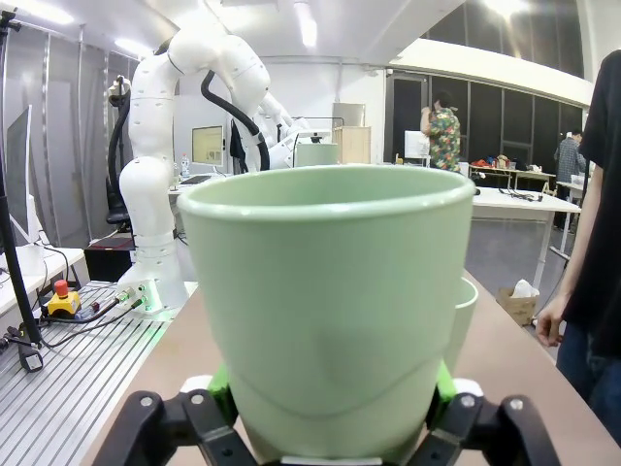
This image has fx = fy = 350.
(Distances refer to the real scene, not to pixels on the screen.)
<question>How far do you reckon pixel (15, 181) is from pixel (161, 236)?</question>
<answer>0.53m</answer>
<question>Estimate the distance that separates pixel (53, 133) and pixel (74, 29).</question>
<answer>1.40m</answer>
<question>Which of the two, pixel (74, 29) or pixel (103, 105), is further from the camera?</question>
<answer>pixel (103, 105)</answer>
<question>the depth at pixel (161, 236)?</question>
<answer>0.83m</answer>
<question>I want to know how far pixel (15, 181) is from the camera.</question>
<answer>0.74m</answer>
<question>does the camera sit more than 2.5m from pixel (474, 105)</question>
<answer>yep</answer>
<question>What's the distance to pixel (111, 54) from the camera position?</question>
<answer>4.04m</answer>
<question>what is distance of pixel (53, 133) to the camera</question>
<answer>3.05m</answer>
